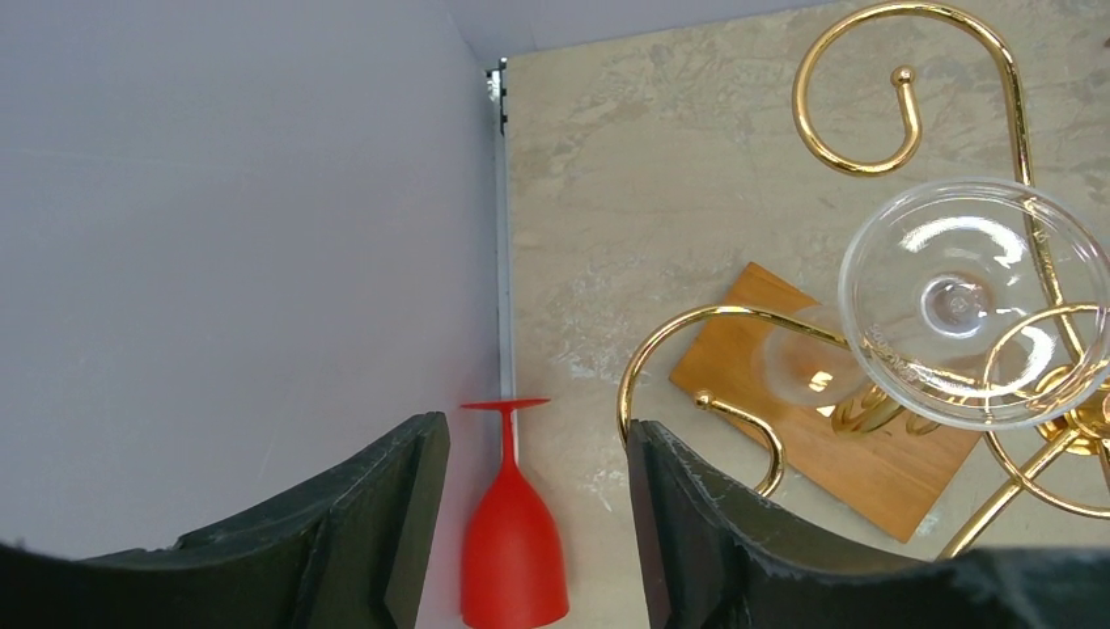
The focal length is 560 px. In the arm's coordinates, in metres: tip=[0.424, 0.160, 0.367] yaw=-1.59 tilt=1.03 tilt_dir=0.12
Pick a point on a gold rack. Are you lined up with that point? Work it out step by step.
Gold rack: at (1076, 431)
Spot straight below the gripper: (638, 414)
Offset right in the image ≈ 0.139 m
Offset up in the image ≈ -0.005 m
Image right, in the arm's axes = (cos(yaw), sin(yaw)) = (cos(-1.59), sin(-1.59)) = (-0.019, -1.000)
Image up, in the arm's axes = (-sin(yaw), cos(yaw)) = (1.000, -0.019)
Move = offset right × image right + offset up × image up = 0.139 × (-0.019, -1.000) + (-0.005) × (1.000, -0.019) = (-0.008, -0.139) m
Goal = tip + move = (0.424, 0.160) + (-0.008, -0.139) = (0.416, 0.021) m
Length of the move = √((-0.008)² + (-0.139)²) = 0.139 m
Lined up (within 0.02 m)? 0.139 ≥ 0.02, so no
